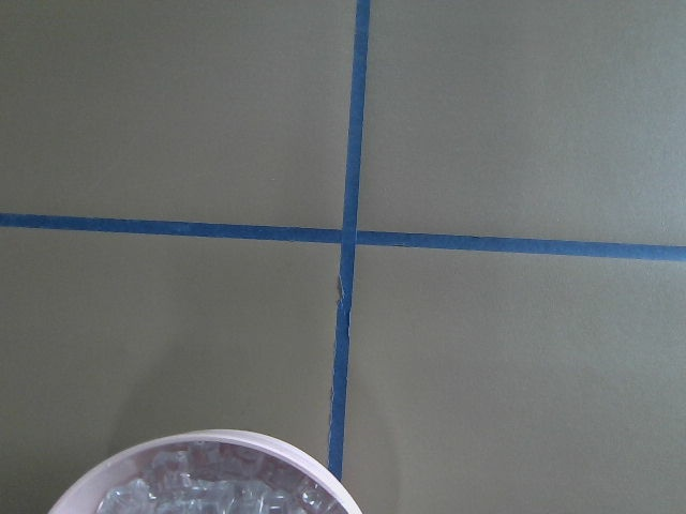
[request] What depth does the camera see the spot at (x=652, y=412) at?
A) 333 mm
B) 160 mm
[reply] A)
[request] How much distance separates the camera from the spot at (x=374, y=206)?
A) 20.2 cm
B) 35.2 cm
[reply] B)
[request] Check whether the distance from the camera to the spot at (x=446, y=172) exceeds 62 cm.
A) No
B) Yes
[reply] A)
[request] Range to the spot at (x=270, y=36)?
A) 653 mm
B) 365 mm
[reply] B)
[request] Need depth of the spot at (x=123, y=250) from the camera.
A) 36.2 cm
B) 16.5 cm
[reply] A)
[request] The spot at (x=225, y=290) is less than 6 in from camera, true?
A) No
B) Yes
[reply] A)
